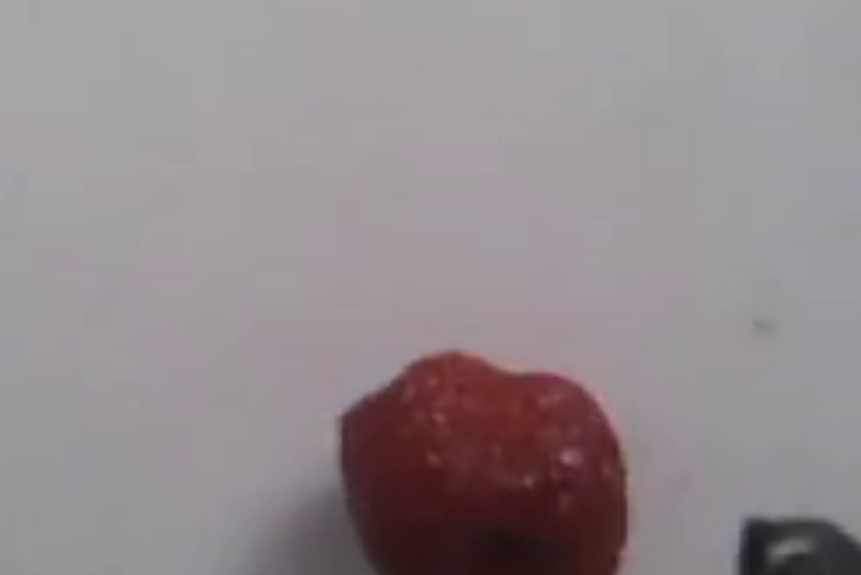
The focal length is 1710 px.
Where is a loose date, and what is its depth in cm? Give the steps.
Pixel: (486, 489)
Edges: (343, 493), (625, 493)
Span in the image = 625 - 343 = 282 px
True span ≈ 2.5 cm
Distance from the camera = focal length · true span / span in the image = 1710 · 2.5 / 282 = 15.2 cm
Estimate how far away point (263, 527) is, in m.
0.169
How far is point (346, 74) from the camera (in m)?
0.168
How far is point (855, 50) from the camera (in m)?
0.160
